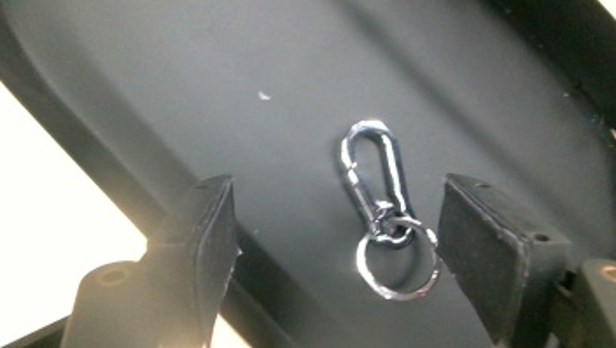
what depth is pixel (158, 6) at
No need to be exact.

The camera is 145 millimetres from pixel (158, 6).

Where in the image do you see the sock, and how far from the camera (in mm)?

I can't spot any sock.

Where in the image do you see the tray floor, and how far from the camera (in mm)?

(223, 67), 146 millimetres

